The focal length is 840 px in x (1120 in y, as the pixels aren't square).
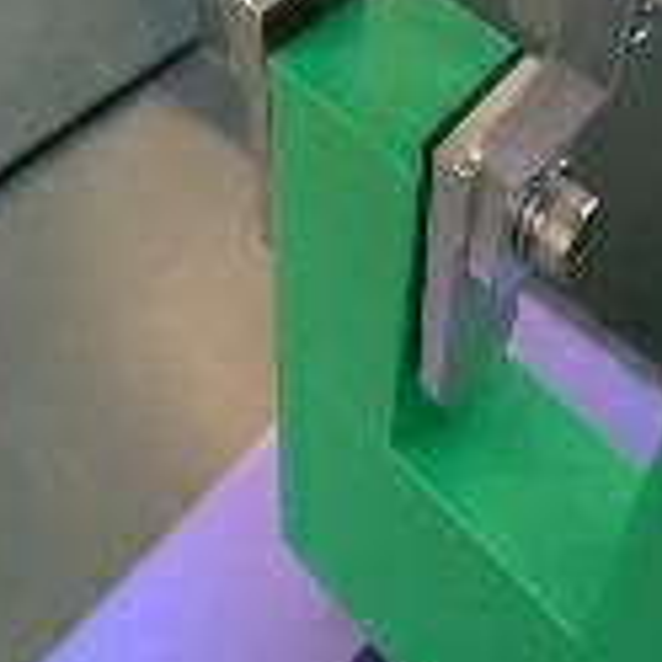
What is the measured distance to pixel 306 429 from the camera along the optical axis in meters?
0.168

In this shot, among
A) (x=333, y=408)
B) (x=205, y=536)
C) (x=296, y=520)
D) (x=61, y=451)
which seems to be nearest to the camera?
(x=333, y=408)

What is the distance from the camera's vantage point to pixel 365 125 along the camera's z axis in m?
0.123

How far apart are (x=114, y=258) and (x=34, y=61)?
0.109m

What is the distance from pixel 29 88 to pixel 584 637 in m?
0.398

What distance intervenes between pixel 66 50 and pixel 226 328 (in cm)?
17.2

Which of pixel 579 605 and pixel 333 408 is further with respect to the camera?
pixel 333 408

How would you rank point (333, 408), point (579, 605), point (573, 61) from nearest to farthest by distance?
point (573, 61) → point (579, 605) → point (333, 408)

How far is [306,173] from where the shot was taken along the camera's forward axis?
0.136 metres

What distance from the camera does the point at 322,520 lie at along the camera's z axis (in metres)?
0.179

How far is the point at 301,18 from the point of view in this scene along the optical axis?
0.134 metres

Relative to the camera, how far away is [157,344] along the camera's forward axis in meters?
0.369

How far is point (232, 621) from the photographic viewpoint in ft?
0.757

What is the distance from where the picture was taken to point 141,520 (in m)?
0.318

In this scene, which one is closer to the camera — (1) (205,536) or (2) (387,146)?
(2) (387,146)

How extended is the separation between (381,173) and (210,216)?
303mm

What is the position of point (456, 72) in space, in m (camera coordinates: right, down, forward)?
(0.019, -0.029, 0.128)

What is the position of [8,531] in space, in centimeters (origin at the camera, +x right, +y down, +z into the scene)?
(-12.4, 5.8, 31.6)

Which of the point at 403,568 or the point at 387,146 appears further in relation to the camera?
the point at 403,568

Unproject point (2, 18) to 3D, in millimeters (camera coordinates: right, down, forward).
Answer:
(-171, -121, 448)

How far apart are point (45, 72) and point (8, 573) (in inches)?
8.98

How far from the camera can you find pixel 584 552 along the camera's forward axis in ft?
0.457

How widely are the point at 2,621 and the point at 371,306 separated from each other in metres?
0.217
